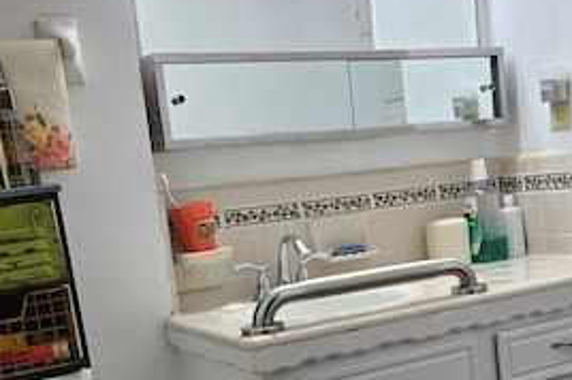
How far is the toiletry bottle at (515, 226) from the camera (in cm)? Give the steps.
Endpoints: (506, 193), (519, 257)
True size ≈ 16.8 cm
Size in the image = √((519 − 506)² + (257 − 193)²) = 65 px
Focal length ≈ 890 px
Depth = focal length × true size / size in the image = 890 × 16.8 / 65 = 230.0 cm
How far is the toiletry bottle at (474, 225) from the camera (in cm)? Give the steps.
Endpoints: (468, 195), (479, 259)
True size ≈ 16.4 cm
Size in the image = √((479 − 468)² + (259 − 195)²) = 65 px
Depth = focal length × true size / size in the image = 890 × 16.4 / 65 = 224.6 cm
